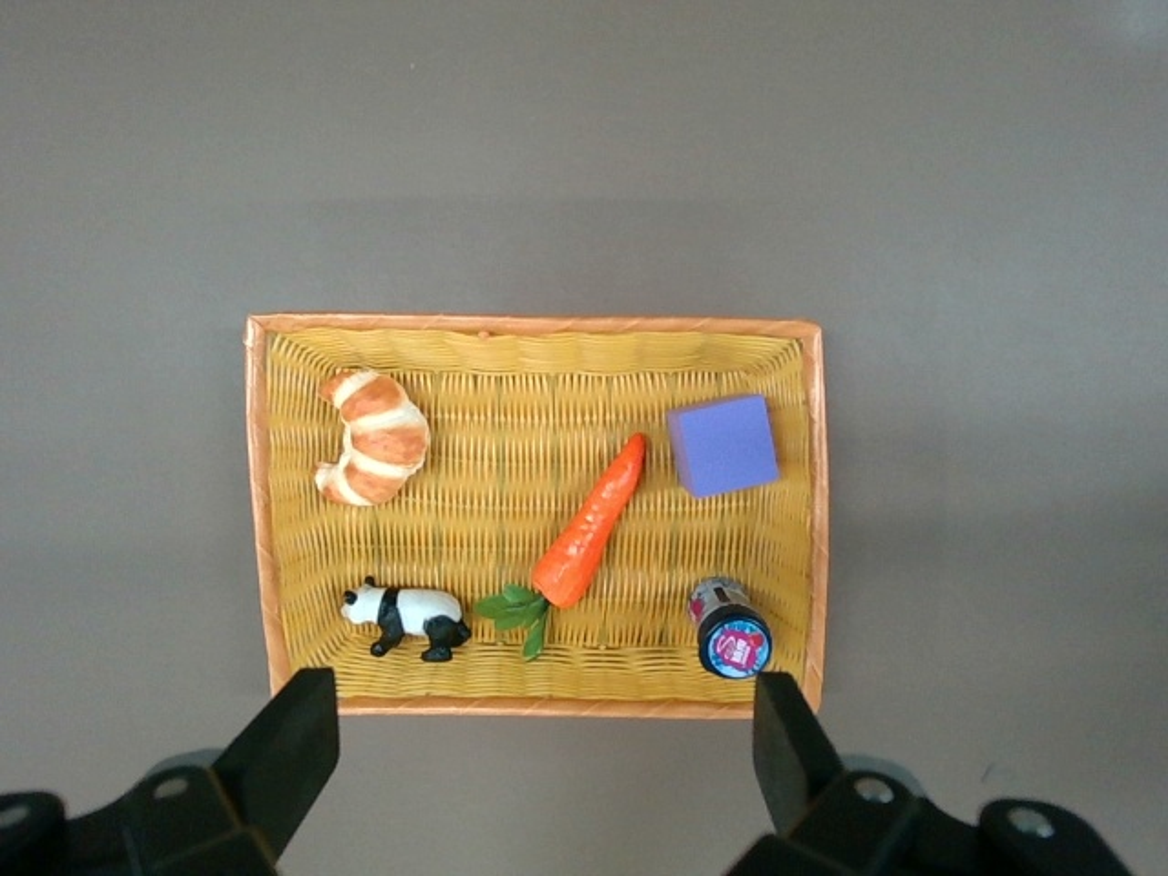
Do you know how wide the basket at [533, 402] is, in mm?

It measures about 277 millimeters.

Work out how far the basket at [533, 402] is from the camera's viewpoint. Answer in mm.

About 544 millimeters.

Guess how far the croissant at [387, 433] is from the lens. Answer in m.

I'd say 0.498 meters.

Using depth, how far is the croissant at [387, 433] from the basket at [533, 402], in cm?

11.2 centimeters or so.

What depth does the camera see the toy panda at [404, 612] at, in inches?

The camera is 20.8 inches from the toy panda at [404, 612].

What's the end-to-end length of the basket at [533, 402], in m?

I make the basket at [533, 402] about 0.397 meters.

